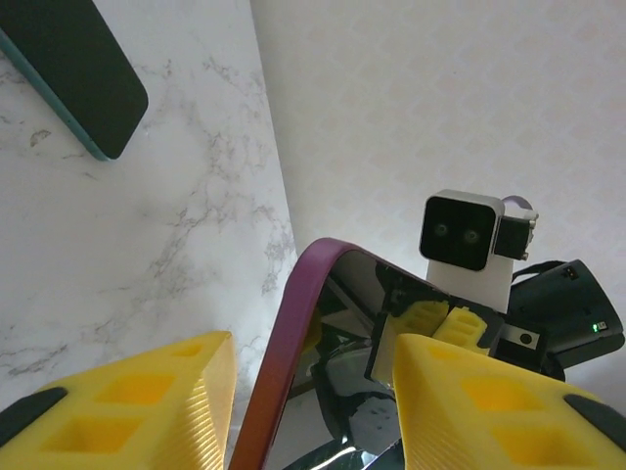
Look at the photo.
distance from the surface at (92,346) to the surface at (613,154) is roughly sixty-eight centimetres
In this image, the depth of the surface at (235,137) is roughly forty-three centimetres.
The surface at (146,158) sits twenty-seven centimetres from the camera.
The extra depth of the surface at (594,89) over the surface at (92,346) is thirty-two centimetres.
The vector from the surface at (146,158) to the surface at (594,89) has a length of fifty-nine centimetres.
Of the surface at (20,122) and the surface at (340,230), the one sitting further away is the surface at (340,230).
